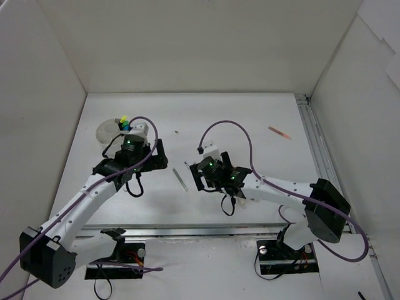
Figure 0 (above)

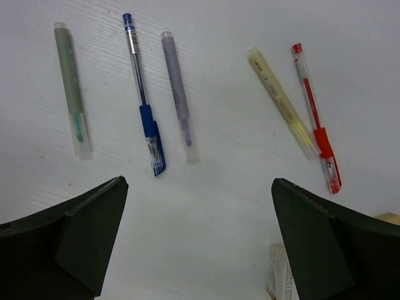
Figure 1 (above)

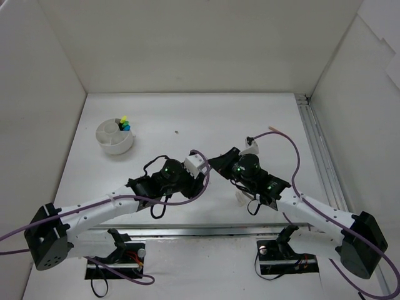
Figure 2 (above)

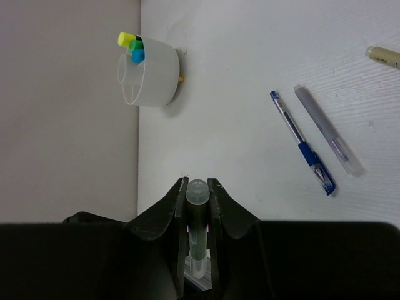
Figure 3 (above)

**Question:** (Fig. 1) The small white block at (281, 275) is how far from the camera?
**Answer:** ~0.216 metres

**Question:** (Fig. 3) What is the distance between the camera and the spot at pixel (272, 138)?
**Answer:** ~0.331 metres

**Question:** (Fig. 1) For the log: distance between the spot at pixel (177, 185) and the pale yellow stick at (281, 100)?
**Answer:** ~0.125 metres

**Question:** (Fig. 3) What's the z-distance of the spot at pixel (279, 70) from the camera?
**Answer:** ~0.324 metres

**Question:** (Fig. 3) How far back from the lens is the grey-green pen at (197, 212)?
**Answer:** ~0.128 metres

